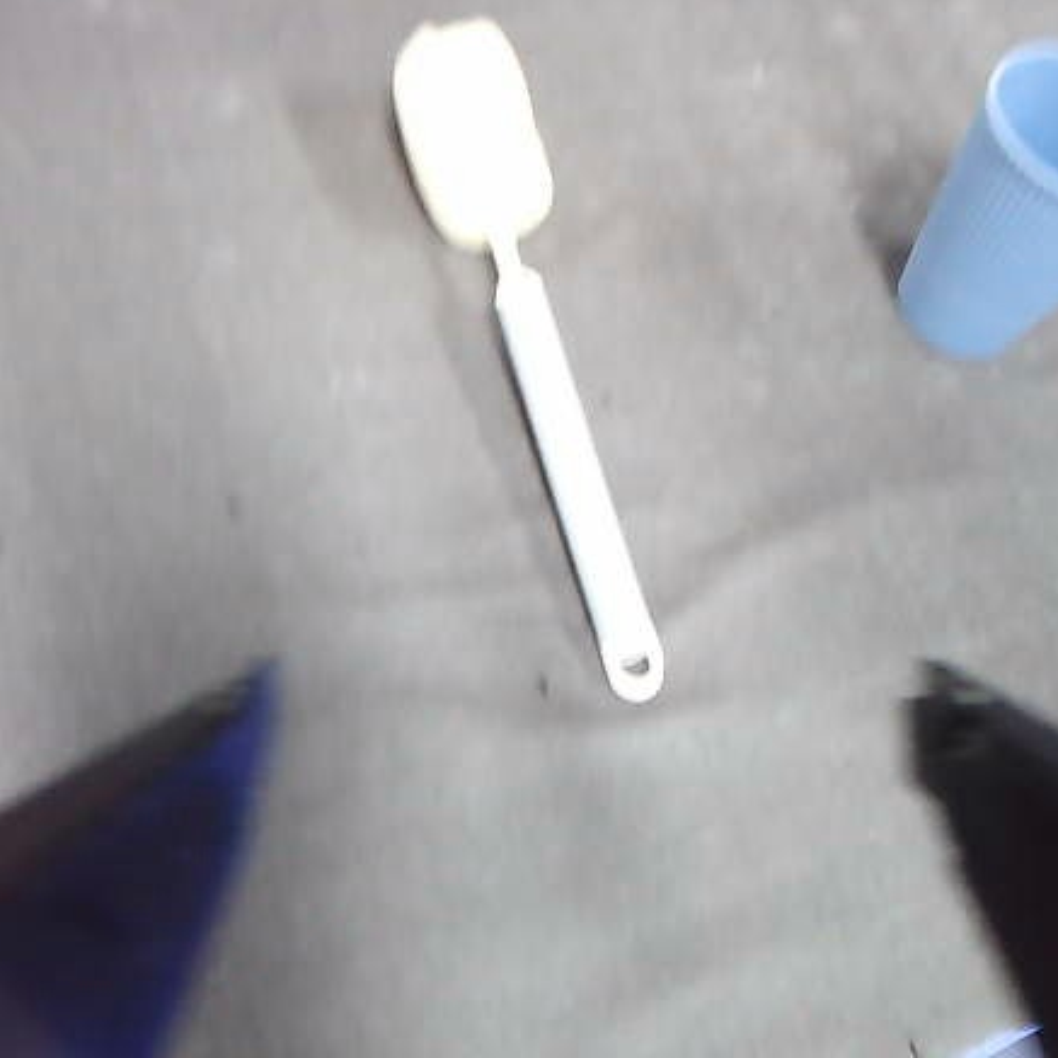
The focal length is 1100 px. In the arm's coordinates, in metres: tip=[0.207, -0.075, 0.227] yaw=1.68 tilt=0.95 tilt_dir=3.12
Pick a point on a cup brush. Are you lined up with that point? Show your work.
Cup brush: pixel (531, 354)
Going straight down, the gripper lands at: (466, 993)
Offset right in the image ≈ 0.010 m
Offset up in the image ≈ 0.216 m
Image right, in the arm's axes = (cos(yaw), sin(yaw)) = (cos(1.68), sin(1.68)) = (-0.109, 0.994)
Image up, in the arm's axes = (-sin(yaw), cos(yaw)) = (-0.994, -0.109)
Move = offset right · image right + offset up · image up = 0.010 · (-0.109, 0.994) + 0.216 · (-0.994, -0.109) = (-0.216, -0.014) m
Goal = tip + move = (0.207, -0.075) + (-0.216, -0.014) = (-0.009, -0.089) m
Distance to move = √((-0.216)² + (-0.014)²) = 0.216 m
Lined up (within 0.02 m)? 0.216 ≥ 0.02, so no
